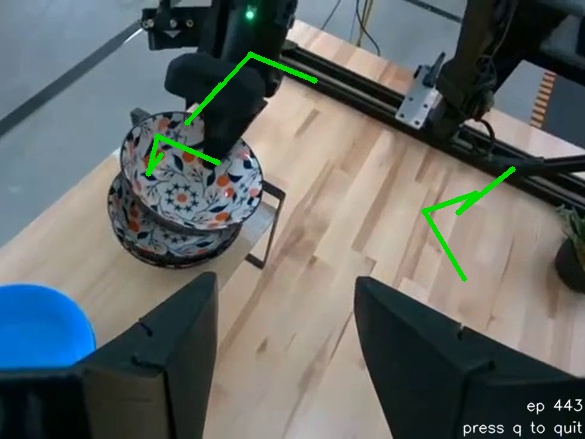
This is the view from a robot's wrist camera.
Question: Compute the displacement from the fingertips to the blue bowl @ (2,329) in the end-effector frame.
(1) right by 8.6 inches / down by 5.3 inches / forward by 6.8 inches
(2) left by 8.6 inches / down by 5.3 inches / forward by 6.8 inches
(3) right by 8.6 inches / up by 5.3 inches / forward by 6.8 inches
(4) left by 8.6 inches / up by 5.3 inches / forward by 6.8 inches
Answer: 2

